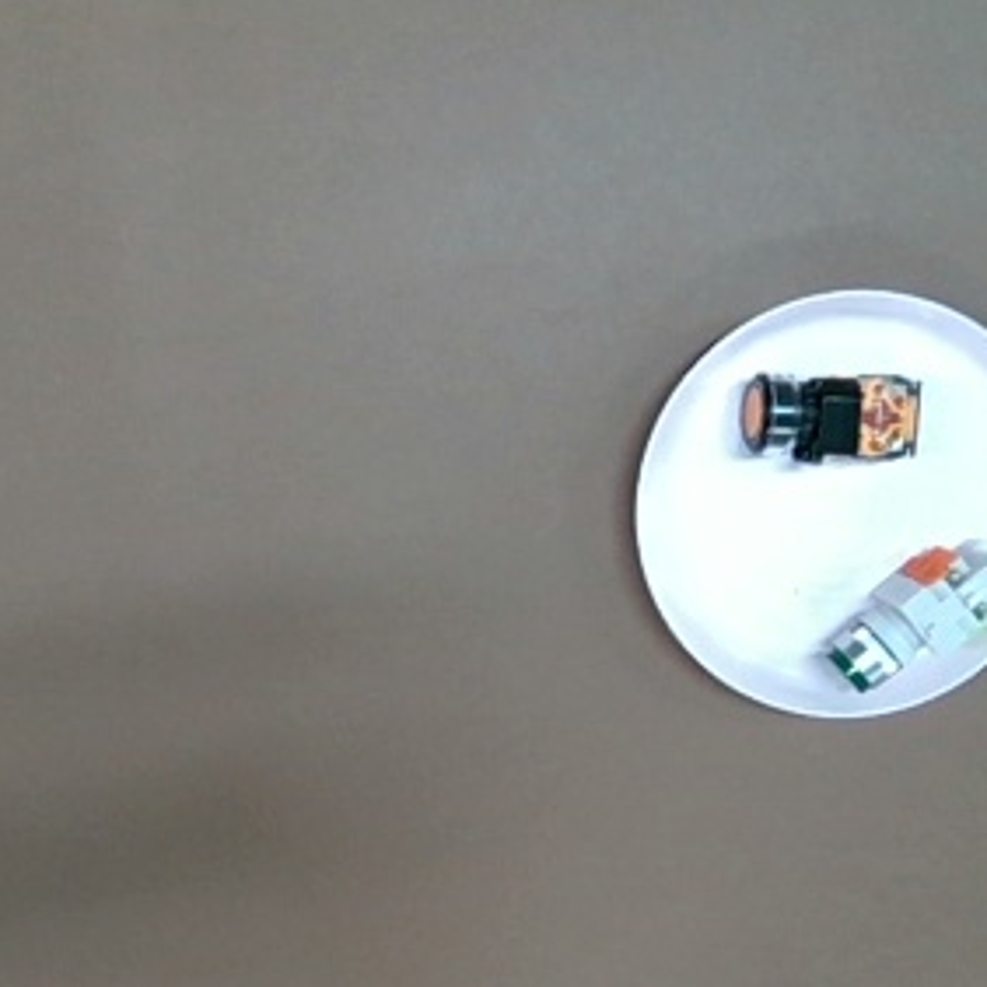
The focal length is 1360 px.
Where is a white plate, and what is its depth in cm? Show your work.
Pixel: (764, 554)
Endpoints: (854, 292), (854, 715)
Size in pixels = 715 − 292 = 423 px
True size ≈ 18.5 cm
Distance = focal length × true size / size in pixels = 1360 × 18.5 / 423 = 59.5 cm
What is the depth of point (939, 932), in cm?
62.7
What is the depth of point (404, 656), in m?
0.62
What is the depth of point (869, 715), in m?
0.60
